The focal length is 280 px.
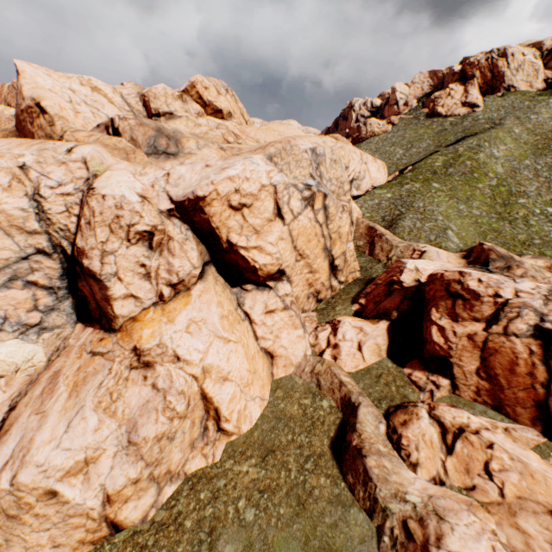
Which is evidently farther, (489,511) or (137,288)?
(137,288)

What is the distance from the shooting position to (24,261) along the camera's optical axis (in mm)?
20828

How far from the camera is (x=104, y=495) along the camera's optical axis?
13406mm

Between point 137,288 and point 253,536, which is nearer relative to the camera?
point 253,536

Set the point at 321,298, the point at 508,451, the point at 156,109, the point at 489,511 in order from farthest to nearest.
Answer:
the point at 156,109 > the point at 321,298 > the point at 508,451 > the point at 489,511

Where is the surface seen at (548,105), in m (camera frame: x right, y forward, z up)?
(60.42, 61.28, 37.82)

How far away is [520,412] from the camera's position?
53.0ft

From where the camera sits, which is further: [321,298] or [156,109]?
[156,109]

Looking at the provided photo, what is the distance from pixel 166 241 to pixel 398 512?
66.6ft

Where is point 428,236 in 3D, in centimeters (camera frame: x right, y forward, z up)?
(1882, 3412, 485)

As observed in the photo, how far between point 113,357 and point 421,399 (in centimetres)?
2011

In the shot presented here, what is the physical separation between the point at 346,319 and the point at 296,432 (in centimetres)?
1045

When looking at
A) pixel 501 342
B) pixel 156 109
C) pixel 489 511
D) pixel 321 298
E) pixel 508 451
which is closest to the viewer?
pixel 489 511

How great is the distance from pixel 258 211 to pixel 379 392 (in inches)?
626

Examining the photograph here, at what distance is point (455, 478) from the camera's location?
14000mm

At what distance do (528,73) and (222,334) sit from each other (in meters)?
98.6

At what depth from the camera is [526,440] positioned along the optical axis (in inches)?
600

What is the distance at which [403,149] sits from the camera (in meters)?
67.0

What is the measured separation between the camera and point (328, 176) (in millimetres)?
27469

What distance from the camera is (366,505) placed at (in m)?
13.4

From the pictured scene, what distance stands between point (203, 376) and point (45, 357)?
1228cm

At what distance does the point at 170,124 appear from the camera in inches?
1197

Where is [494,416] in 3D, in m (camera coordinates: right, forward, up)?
(13.21, 16.67, -8.47)
